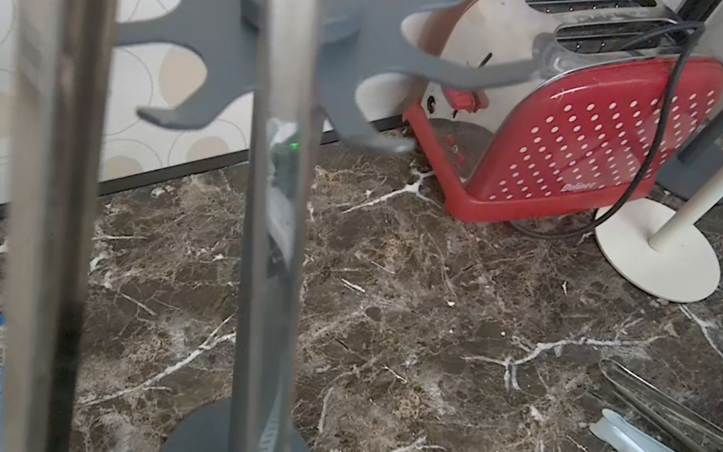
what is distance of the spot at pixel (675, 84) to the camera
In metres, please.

0.547 m

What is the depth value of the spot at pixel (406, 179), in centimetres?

66.4 cm

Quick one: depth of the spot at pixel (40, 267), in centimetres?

6.4 cm

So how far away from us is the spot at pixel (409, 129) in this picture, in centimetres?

71.9 cm

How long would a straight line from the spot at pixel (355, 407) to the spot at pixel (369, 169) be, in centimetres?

28.5 cm

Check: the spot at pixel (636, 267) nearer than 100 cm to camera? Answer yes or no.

yes

